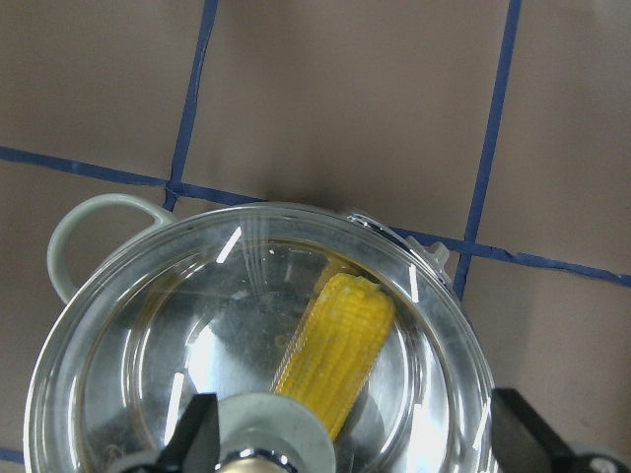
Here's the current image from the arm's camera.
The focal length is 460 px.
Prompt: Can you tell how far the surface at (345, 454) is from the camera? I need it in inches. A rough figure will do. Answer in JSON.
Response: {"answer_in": 13}

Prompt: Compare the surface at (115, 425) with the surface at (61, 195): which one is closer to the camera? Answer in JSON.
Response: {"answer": "surface at (115, 425)"}

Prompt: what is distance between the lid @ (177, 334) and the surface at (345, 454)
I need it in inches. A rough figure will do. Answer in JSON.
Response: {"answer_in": 6}

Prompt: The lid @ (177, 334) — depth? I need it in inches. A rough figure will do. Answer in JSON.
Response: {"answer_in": 13}

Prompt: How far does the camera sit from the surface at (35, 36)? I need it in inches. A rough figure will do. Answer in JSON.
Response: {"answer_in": 14}

